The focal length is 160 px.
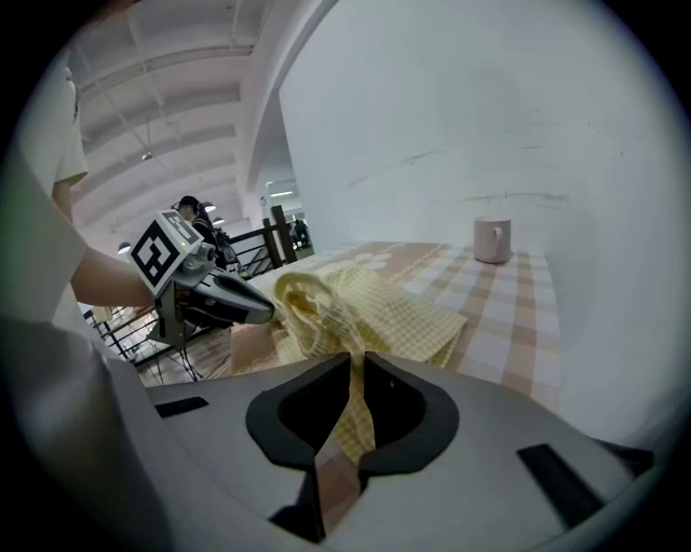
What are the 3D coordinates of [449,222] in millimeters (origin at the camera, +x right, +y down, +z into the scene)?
(298, -156, 442)

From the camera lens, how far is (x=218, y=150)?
9.667 ft

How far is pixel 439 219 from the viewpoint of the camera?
0.463 metres

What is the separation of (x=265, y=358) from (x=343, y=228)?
2.614ft

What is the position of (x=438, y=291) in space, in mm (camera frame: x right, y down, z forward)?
(142, 29, 247)

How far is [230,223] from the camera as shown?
4.598 m

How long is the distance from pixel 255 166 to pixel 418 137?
3.038m

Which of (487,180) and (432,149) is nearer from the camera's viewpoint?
(487,180)

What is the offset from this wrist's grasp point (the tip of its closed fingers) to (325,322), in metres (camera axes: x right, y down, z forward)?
(-0.013, -0.015, 0.016)

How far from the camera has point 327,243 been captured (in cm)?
109.7

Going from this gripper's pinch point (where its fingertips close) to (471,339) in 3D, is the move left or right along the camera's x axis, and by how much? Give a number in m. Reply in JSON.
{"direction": "right", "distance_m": 0.138}

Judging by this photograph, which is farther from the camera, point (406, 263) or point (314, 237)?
point (314, 237)

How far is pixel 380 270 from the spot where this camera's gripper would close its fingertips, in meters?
0.308

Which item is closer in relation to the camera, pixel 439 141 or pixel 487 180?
pixel 487 180

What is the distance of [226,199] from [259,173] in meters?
2.856

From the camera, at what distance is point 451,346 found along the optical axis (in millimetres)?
145

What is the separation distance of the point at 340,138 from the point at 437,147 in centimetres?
48.3

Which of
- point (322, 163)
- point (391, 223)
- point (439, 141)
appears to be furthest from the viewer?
point (322, 163)

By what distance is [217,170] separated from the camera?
3724 millimetres

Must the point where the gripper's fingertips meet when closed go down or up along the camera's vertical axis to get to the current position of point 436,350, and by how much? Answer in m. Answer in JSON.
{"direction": "down", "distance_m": 0.022}

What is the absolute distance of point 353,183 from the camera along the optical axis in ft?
2.283

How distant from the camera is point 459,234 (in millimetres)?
432

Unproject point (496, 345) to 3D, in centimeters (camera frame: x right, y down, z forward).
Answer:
(15.0, 7.5, 12.9)

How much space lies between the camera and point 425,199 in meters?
0.474

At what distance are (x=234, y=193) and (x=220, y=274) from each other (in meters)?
6.123

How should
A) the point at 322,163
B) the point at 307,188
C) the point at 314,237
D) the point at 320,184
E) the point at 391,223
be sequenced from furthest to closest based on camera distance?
the point at 314,237, the point at 307,188, the point at 320,184, the point at 322,163, the point at 391,223

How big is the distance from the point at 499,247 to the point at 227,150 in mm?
5743
